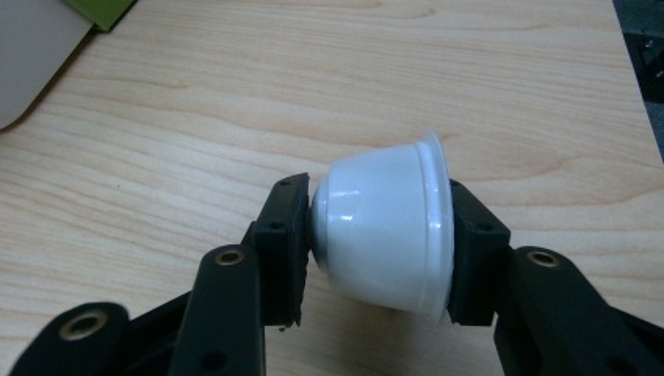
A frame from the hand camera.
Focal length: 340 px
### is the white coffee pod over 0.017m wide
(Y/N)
Y

